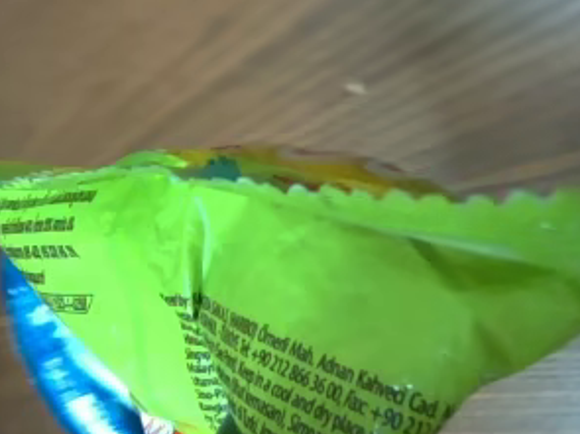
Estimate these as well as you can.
Between the surface at (227, 85) and the surface at (464, 173), which is at greater depth?
Options: the surface at (227, 85) | the surface at (464, 173)
the surface at (227, 85)
Work out how far the surface at (466, 162) is from the camera's viewpoint.
Options: 45.1 centimeters | 29.3 centimeters
29.3 centimeters
For the surface at (470, 167) and the surface at (77, 350), whose distance to the camera is larger?
Options: the surface at (77, 350) | the surface at (470, 167)
the surface at (77, 350)
More than 80 centimeters between the camera and the surface at (295, 36)?
Options: No | Yes
No
what is distance of the surface at (63, 61) to the camera
Options: 9.6 centimeters | 4.7 centimeters | 40.2 centimeters | 19.6 centimeters
40.2 centimeters
How long would a straight line from the surface at (466, 162) to the surface at (77, 350) be?
Options: 28.4 centimeters | 79.5 centimeters | 47.5 centimeters | 16.9 centimeters
28.4 centimeters
Give an estimate of the distance between the surface at (295, 36) and the surface at (470, 167).
Options: 5.1 centimeters | 2.5 centimeters | 1.2 centimeters | 10.8 centimeters
10.8 centimeters
